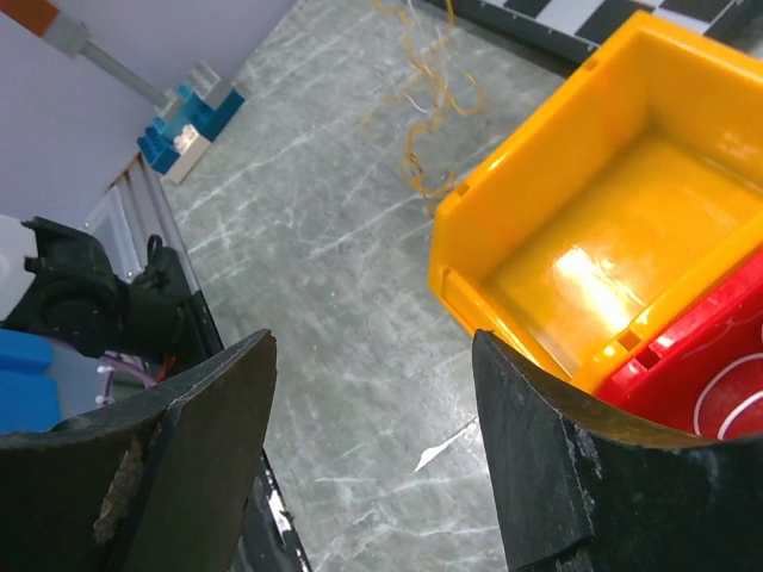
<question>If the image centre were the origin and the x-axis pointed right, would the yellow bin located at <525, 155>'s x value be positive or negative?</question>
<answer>Positive.</answer>
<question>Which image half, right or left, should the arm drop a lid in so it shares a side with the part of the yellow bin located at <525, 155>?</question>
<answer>Right.</answer>
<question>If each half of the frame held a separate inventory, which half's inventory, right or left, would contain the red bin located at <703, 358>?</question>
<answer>Right.</answer>
